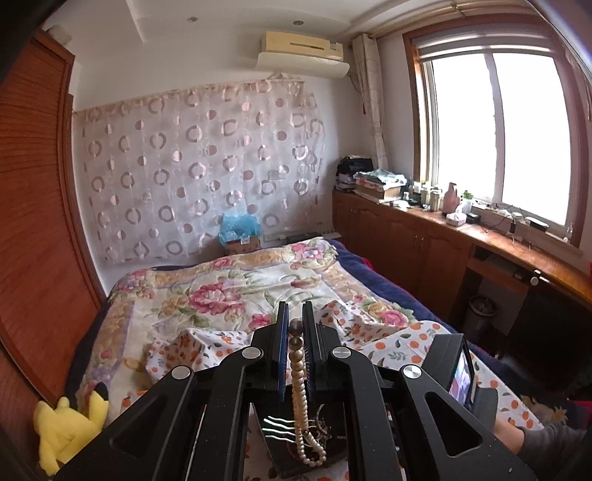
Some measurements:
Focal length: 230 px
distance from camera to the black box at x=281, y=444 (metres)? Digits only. 0.23
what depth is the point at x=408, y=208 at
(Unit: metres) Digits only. 1.53
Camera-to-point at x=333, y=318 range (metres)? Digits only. 0.74
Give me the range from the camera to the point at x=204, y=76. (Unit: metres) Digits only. 1.42
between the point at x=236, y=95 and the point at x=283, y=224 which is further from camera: point at x=283, y=224
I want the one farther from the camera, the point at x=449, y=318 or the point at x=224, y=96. point at x=224, y=96
